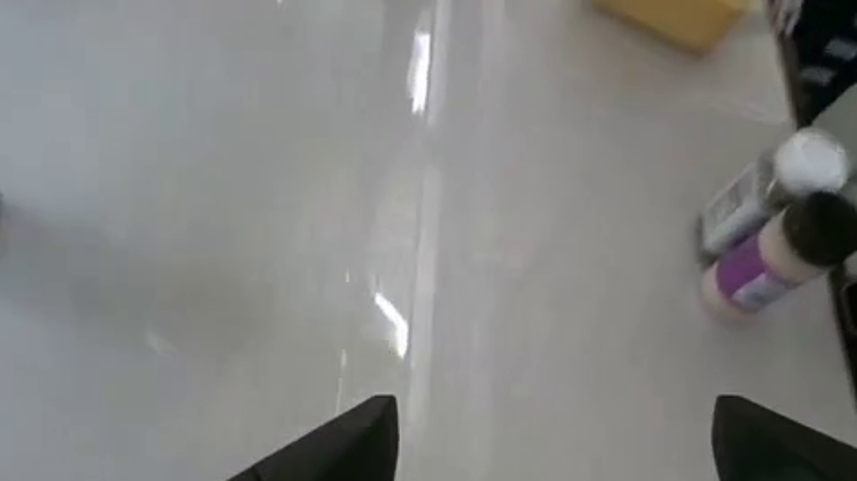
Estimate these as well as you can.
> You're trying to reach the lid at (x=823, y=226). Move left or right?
Right
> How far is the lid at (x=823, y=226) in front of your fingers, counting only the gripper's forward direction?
0.251 meters
